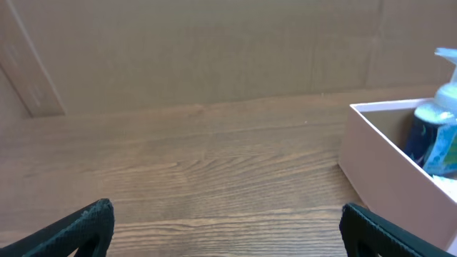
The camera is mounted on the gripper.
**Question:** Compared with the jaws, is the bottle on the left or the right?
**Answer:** Right

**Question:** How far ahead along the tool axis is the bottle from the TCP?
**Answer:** Around 18.2 centimeters

